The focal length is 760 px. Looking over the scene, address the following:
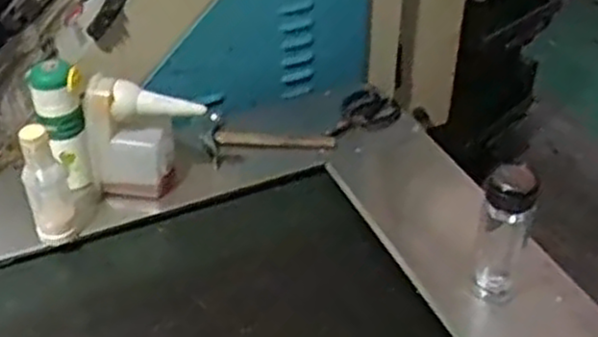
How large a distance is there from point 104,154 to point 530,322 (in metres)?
0.703

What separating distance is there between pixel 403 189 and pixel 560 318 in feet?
1.348

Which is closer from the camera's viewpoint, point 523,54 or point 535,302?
point 535,302

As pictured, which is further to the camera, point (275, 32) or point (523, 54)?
point (523, 54)

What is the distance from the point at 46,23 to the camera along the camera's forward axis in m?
1.474

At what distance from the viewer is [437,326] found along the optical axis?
1109mm

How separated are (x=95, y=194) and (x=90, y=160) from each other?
0.198 ft

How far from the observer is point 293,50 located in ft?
5.161

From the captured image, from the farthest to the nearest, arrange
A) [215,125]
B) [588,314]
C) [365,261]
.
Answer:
[215,125]
[365,261]
[588,314]

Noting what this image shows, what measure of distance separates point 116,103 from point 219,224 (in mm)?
279

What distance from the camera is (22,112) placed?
4.608ft

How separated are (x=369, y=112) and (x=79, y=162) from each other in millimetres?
554

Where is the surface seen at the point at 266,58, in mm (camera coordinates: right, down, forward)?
(-68, -231, 1589)

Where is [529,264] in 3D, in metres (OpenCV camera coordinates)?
(0.341, 0.141, 1.158)

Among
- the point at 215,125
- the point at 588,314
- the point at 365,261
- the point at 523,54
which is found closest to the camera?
the point at 588,314

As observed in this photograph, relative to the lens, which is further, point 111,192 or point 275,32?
point 275,32

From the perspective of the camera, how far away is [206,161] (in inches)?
54.01

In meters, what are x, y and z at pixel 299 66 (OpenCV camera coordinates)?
(0.000, -0.213, 1.591)

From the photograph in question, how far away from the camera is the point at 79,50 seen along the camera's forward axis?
1.411 metres

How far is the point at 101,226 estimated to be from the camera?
1.264m

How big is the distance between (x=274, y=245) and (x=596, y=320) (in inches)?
19.84

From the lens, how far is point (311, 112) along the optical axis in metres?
1.658

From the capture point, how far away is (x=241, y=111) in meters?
1.660
